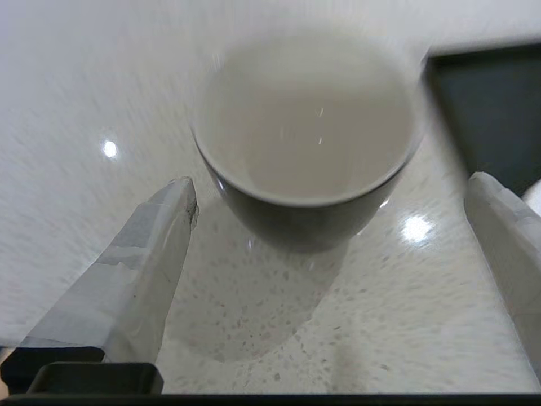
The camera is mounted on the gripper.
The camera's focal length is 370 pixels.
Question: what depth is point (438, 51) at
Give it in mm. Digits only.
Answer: 304

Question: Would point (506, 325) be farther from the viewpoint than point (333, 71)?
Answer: yes

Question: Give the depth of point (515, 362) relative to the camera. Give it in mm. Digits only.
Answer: 191

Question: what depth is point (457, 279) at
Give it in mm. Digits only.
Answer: 215

